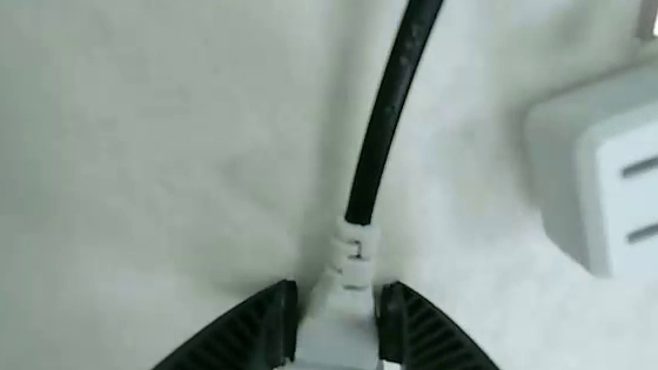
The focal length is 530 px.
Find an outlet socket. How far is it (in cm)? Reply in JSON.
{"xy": [620, 182], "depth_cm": 8.4}
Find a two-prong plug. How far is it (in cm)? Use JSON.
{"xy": [343, 341], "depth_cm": 12.0}
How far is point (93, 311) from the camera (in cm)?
12.4
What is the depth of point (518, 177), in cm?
10.9
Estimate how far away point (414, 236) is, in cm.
11.5
